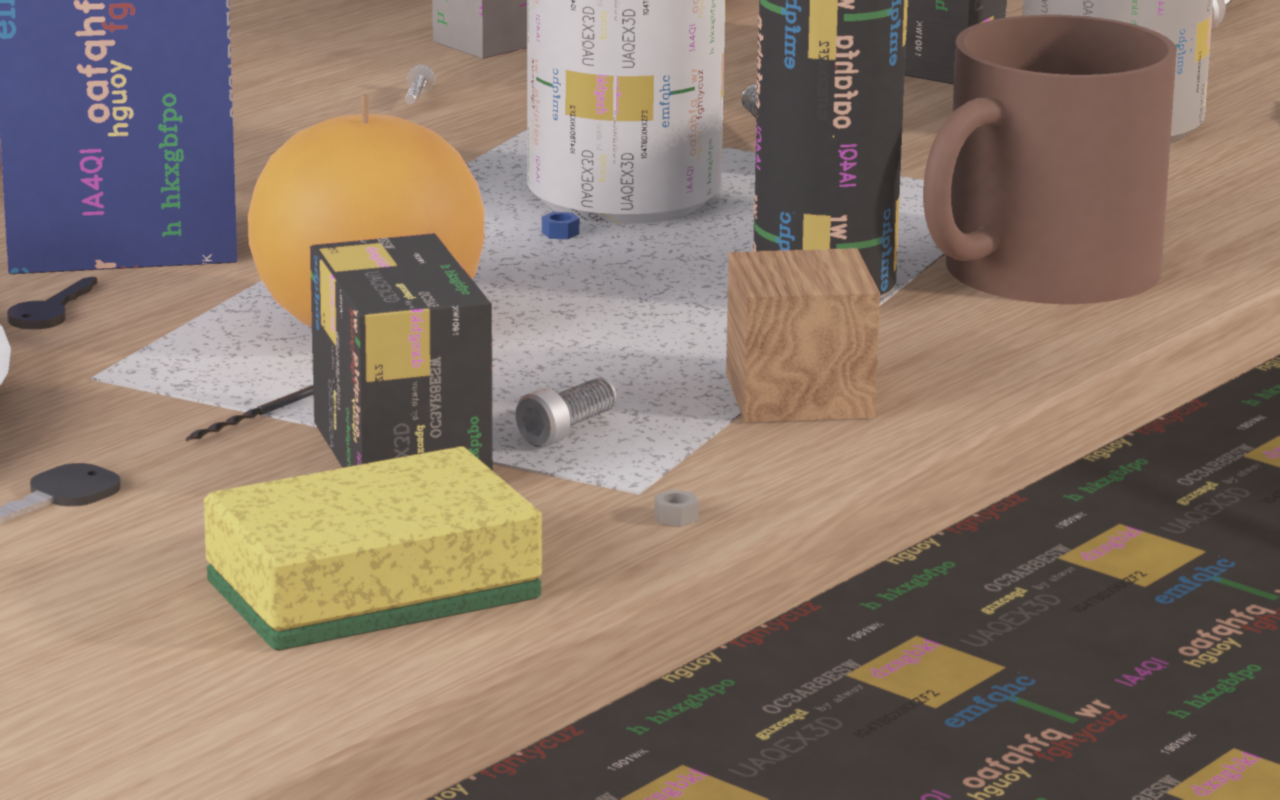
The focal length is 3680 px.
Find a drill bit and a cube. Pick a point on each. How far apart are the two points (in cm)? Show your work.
Drill bit: at (254, 412), depth ≈ 123.9 cm
Cube: at (802, 335), depth ≈ 123.2 cm
Difference in the image plane ≈ 18.6 cm
Depth difference = 123.9 - 123.2 = 0.7 cm
Distance = √(difference in the image plane² + depth difference²) = √(18.6² + 0.7²) = 18.6 cm
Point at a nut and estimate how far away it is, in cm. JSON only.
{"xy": [560, 225], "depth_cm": 140.8}
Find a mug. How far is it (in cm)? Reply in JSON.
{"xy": [1054, 159], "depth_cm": 133.3}
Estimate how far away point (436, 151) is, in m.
1.286
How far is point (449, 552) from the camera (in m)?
1.091
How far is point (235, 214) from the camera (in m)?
1.377
